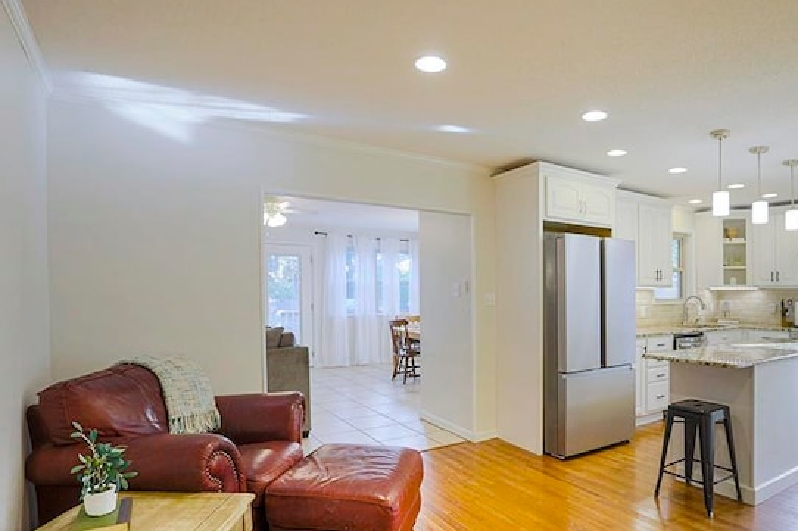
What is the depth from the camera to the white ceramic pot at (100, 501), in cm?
162.8
